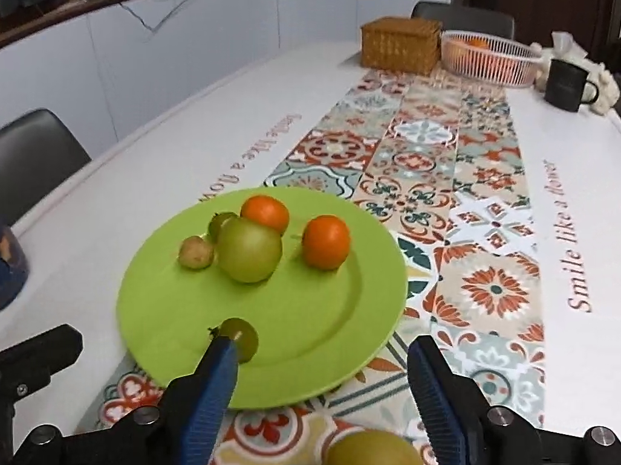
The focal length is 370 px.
Operator: Check whether the width of the orange fruit at (325, 243) is under 14 millimetres. (yes/no)
Robot: no
Operator: I'm trying to figure out if the green plate at (321, 324) or the dark mug at (566, 82) is closer to the camera. Which?
Robot: the green plate
Operator: How far does the orange fruit at (325, 243) sit from the green plate at (321, 324)?
Robot: about 59 millimetres
Operator: How far away from the viewer does the orange fruit at (325, 243) sit?
Robot: about 270 millimetres
